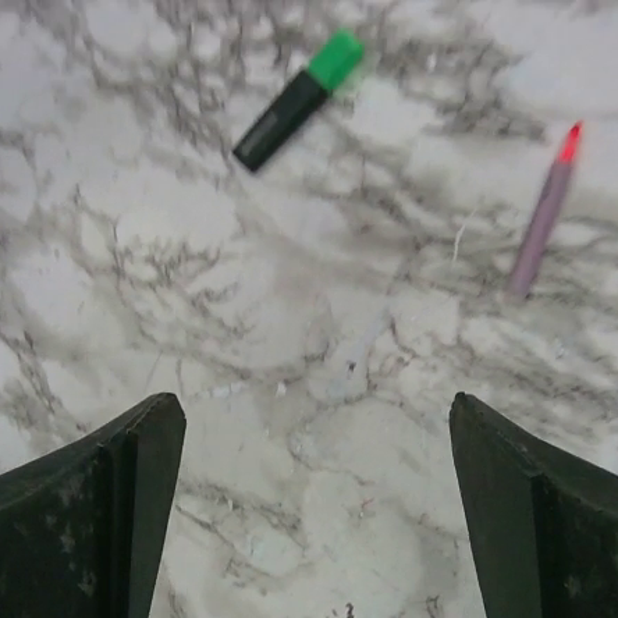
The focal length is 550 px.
Operator: Keeping the slim pale pink pen located at (528,263) where it is, which way must the green-ended pen located at (313,84) be moved to reach it, right or left?
Robot: right
Operator: Someone wants to drag the small green cap located at (341,52) to the slim pale pink pen located at (528,263). Do they drag it right or left in the picture?
Robot: right
Operator: Suppose the gripper extends 60 centimeters forward. Do the fingertips end up beyond the point level with the green-ended pen located at (313,84)?
Robot: yes
